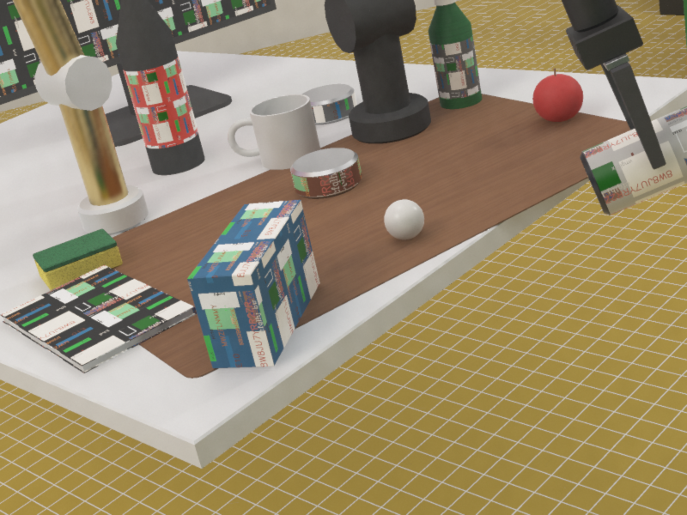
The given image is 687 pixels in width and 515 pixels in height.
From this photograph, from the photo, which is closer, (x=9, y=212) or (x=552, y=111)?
(x=552, y=111)

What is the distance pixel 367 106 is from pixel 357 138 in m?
0.046

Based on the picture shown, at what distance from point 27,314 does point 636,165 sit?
64.4 centimetres

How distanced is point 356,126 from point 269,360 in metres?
0.562

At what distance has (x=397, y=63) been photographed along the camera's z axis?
1.468 m

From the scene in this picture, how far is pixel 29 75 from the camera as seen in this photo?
66.16 inches

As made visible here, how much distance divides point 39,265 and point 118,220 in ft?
0.444

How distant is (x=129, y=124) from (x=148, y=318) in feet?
2.341

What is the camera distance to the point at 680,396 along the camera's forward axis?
74.05 inches

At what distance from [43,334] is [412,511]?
0.800 metres

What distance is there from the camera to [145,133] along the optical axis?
1531 mm

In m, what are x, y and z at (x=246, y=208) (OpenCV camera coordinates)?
(-0.096, -0.049, 1.111)

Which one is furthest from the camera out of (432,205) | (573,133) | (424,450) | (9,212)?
(424,450)

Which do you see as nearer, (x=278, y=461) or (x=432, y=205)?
(x=432, y=205)

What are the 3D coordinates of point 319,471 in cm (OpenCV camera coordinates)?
(-4.0, 36.1, 189.0)

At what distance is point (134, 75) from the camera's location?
1.489 meters

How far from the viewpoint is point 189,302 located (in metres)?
1.164

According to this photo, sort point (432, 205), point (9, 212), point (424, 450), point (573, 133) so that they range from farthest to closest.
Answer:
point (424, 450)
point (9, 212)
point (573, 133)
point (432, 205)

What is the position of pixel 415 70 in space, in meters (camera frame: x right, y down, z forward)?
(0.113, -0.295, 1.767)

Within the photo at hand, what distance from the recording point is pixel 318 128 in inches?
63.11

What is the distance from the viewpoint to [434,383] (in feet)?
6.785

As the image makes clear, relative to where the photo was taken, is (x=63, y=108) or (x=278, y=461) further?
(x=278, y=461)

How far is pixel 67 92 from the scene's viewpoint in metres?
1.299
